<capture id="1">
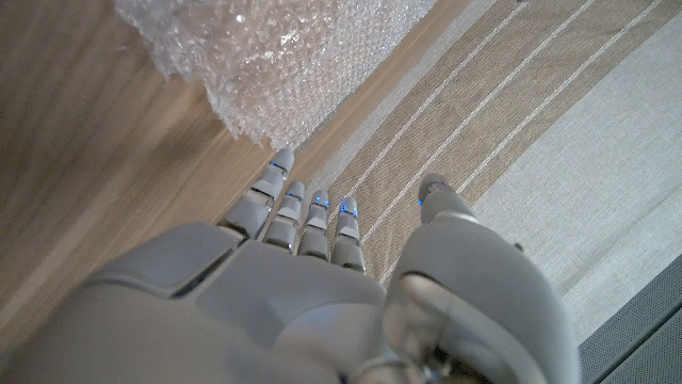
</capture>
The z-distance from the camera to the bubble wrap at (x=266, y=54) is 16.9 centimeters.
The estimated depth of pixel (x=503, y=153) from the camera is 63.2 centimeters.
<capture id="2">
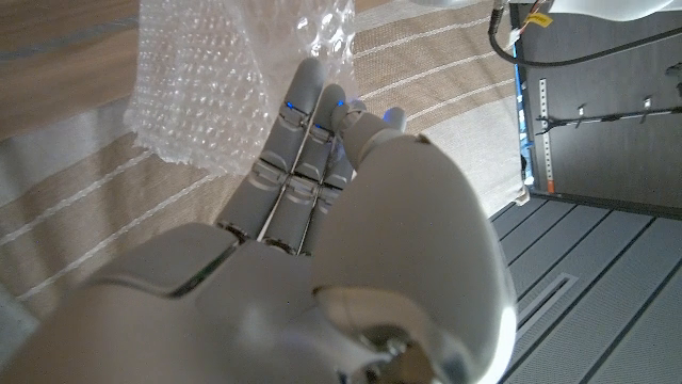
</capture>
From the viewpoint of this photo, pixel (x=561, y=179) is 189.7 centimeters away.
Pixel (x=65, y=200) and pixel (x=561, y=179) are 272.9 centimeters apart.
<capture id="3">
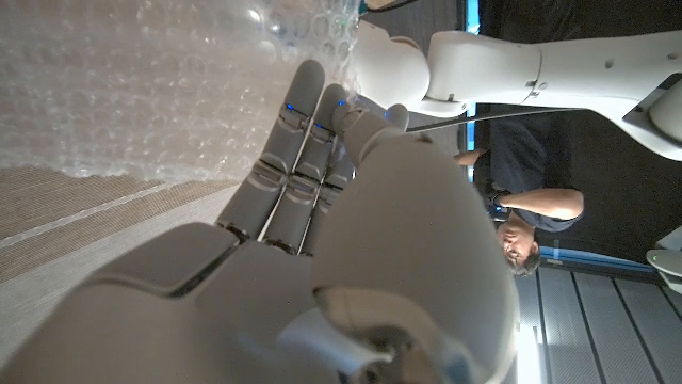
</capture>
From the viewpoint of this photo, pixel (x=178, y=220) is 58.1 centimeters away.
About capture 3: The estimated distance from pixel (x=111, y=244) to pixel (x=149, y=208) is 9.0 centimeters.
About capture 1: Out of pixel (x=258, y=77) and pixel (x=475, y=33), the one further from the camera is pixel (x=475, y=33).
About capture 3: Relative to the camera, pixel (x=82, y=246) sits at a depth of 45.4 centimeters.
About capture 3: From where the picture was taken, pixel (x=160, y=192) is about 55.0 centimeters away.
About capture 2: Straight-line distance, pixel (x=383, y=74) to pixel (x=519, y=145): 70.3 centimeters.
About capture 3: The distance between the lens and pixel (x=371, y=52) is 28.7 centimeters.
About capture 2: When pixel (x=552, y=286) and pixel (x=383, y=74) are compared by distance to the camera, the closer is pixel (x=383, y=74).
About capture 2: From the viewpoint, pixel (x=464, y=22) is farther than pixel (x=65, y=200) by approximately 30.8 centimeters.
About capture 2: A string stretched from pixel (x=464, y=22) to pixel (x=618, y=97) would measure 136.1 centimeters.
